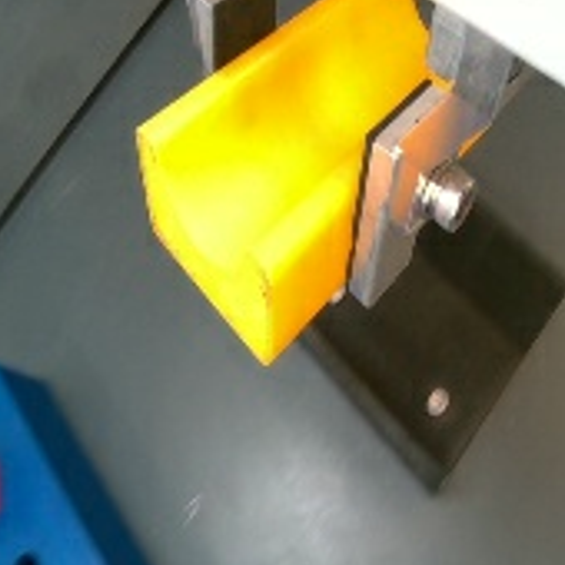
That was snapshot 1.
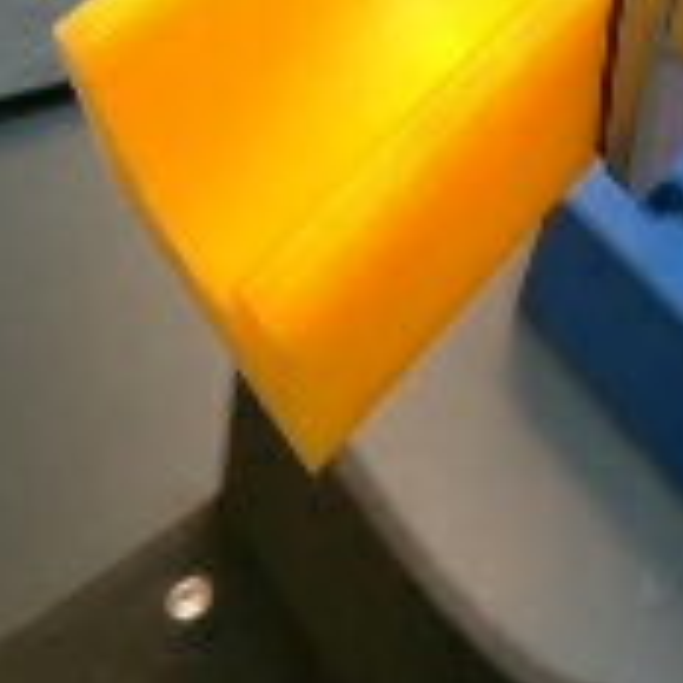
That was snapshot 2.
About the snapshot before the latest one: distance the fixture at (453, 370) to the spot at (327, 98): 177 millimeters
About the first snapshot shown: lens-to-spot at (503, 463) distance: 281 millimeters
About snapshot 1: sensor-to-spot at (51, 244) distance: 386 millimeters
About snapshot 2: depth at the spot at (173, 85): 112 millimeters
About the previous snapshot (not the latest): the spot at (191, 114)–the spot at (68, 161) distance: 307 millimeters
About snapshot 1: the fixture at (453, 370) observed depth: 292 millimeters
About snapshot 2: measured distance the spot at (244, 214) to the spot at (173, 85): 15 millimeters
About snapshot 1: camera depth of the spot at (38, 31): 379 millimeters
